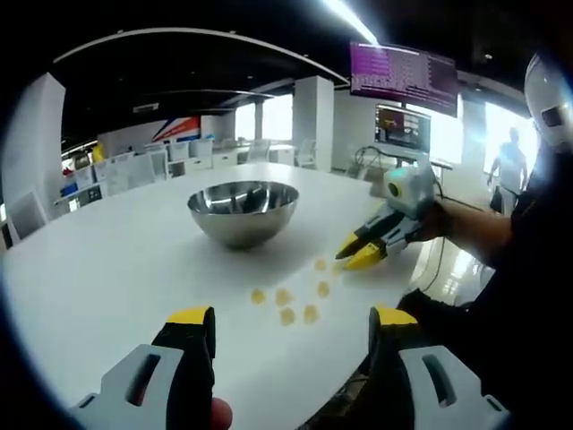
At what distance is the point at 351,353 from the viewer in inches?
5.89

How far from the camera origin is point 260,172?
99.3 cm

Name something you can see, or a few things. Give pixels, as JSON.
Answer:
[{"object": "round white desk", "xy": [107, 269]}]

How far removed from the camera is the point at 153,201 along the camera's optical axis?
57.5 centimetres

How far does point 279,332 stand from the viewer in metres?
0.18

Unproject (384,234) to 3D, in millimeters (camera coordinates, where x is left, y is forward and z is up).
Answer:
(-152, 286, -26)

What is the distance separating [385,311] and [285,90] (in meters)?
6.14

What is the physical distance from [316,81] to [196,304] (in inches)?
186.66

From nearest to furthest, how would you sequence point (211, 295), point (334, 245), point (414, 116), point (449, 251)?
point (211, 295), point (334, 245), point (414, 116), point (449, 251)

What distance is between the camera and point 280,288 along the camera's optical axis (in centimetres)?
24.1

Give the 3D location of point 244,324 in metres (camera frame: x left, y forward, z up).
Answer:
(0.053, 0.184, -0.119)

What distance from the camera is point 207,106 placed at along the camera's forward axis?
5644 millimetres

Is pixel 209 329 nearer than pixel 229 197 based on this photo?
Yes

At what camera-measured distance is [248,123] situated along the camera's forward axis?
5904 mm

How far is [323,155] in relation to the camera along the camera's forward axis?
14.714 ft

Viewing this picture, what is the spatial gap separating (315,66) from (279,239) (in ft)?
14.86

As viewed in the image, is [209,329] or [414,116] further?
[414,116]

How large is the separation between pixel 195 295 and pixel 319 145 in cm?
452.6
